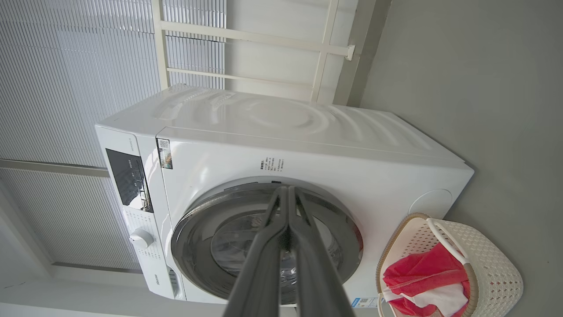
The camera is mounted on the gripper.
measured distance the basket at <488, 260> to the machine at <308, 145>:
0.395 m.
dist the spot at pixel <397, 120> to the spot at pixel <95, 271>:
2.989 m.
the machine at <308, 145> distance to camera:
0.464 m.
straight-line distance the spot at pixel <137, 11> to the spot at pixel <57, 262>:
2.628 m.
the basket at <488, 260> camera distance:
0.372 m.
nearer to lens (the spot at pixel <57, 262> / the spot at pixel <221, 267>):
The spot at pixel <221, 267>.
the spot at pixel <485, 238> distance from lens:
0.430 m.
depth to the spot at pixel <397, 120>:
0.758 m.
